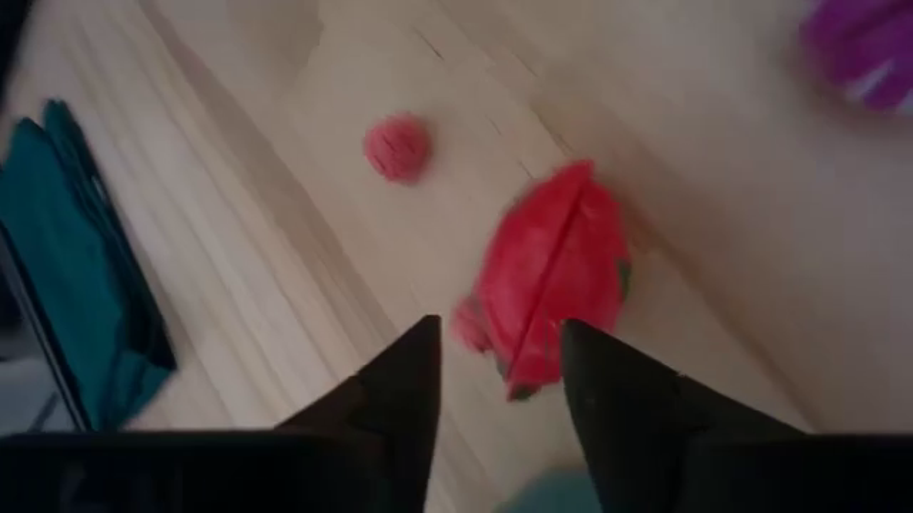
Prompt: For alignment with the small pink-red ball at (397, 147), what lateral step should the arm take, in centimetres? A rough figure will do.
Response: left by 4

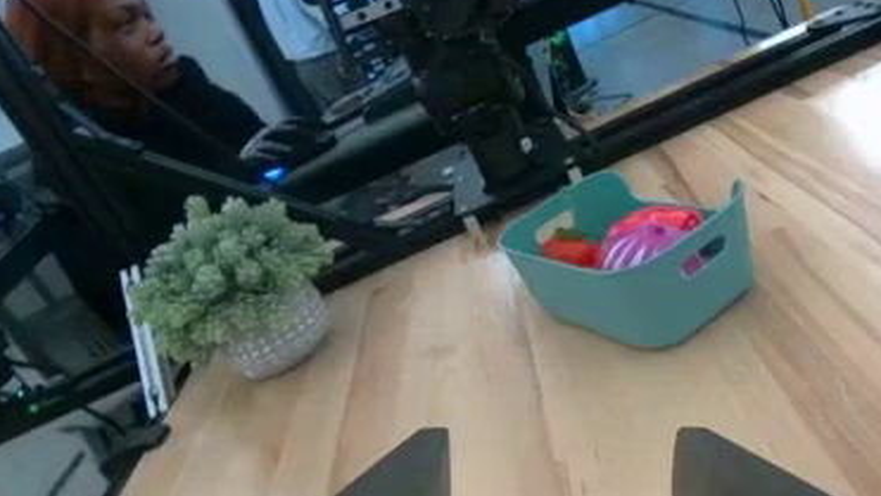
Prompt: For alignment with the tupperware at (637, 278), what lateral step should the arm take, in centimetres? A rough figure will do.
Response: right by 6

